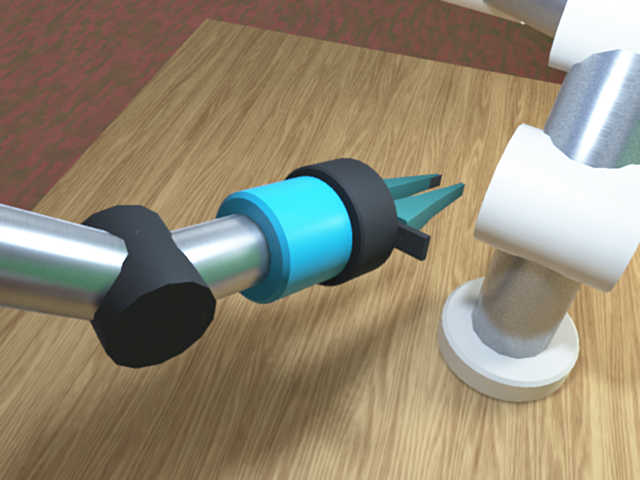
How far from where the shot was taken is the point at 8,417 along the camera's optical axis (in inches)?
22.64

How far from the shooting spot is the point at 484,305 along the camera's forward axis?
59.8 cm

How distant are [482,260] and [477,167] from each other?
180 millimetres

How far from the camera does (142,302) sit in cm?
27.5

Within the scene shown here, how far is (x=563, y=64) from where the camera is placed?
1.661 feet

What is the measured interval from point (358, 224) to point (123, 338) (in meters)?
0.153

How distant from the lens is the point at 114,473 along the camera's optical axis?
54.4cm

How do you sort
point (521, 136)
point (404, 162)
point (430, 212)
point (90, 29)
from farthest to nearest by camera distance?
point (90, 29) → point (404, 162) → point (521, 136) → point (430, 212)

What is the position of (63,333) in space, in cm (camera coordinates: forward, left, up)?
(64.3, 26.5, -9.6)

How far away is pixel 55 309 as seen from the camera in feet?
0.897

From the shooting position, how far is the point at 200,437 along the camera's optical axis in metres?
0.571

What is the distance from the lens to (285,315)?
674 mm

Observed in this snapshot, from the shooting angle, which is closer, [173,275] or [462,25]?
[173,275]

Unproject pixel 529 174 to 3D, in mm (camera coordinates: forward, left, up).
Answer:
(480, -161, 50)

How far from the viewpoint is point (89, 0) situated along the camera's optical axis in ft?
10.151

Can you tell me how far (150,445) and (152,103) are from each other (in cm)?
55.2

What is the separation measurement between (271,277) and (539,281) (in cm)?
28.1

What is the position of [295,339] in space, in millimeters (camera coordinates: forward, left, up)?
(652, 26, -104)

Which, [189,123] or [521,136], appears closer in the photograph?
[521,136]

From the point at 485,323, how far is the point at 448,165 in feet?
1.068

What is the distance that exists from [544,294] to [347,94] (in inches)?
21.52

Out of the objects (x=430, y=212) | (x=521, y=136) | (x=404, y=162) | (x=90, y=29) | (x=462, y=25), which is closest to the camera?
(x=430, y=212)
